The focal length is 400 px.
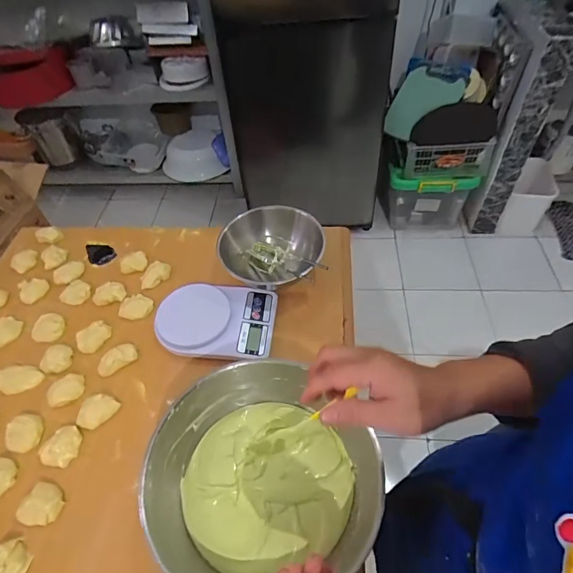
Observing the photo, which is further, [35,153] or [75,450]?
[35,153]

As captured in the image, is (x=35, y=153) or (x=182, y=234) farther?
(x=35, y=153)

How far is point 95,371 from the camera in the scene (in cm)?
63.3

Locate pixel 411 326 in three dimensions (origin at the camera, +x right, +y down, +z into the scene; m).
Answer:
(0.530, 0.170, 1.697)

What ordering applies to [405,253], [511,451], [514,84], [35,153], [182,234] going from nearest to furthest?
[511,451] < [182,234] < [514,84] < [405,253] < [35,153]

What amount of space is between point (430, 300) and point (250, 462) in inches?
53.52

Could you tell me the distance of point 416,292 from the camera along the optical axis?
1669mm

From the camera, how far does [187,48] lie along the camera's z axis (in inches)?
64.20

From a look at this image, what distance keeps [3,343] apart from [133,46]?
1513 mm

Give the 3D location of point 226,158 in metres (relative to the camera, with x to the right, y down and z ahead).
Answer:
(-0.291, -0.618, 1.923)

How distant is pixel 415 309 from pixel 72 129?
1866mm

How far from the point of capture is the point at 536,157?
6.275ft

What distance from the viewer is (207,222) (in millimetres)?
2141

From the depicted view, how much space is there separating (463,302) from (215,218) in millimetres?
1295

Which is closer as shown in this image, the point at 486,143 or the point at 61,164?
the point at 486,143

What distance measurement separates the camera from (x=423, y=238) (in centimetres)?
180.4

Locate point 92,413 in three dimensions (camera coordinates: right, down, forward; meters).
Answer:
(-0.288, 0.189, 0.579)

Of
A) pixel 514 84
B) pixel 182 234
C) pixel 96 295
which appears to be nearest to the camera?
pixel 96 295

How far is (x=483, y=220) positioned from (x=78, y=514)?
1.815 meters

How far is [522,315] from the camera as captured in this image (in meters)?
1.677

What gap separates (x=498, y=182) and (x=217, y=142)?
49.05 inches

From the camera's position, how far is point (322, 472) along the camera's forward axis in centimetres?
48.1

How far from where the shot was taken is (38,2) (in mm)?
1573
